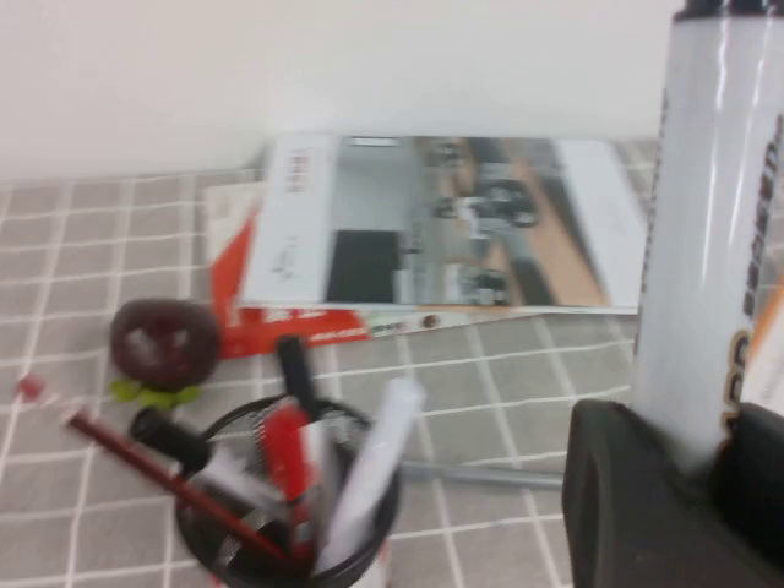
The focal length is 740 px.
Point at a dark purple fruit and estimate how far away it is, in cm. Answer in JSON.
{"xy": [164, 339], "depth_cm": 42.4}
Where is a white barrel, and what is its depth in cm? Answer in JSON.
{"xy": [719, 143], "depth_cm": 9.8}
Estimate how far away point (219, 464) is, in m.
0.299
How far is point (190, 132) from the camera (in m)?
0.613
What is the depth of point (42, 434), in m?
0.441
